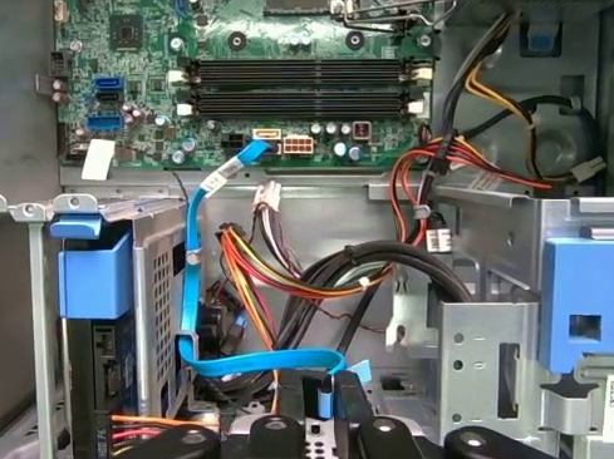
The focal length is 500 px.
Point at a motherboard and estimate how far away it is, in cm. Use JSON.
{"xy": [224, 23], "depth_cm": 31.8}
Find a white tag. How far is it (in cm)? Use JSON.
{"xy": [101, 149], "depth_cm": 27.2}
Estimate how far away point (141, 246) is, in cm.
20.5
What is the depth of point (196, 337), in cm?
26.3
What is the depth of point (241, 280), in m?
0.277
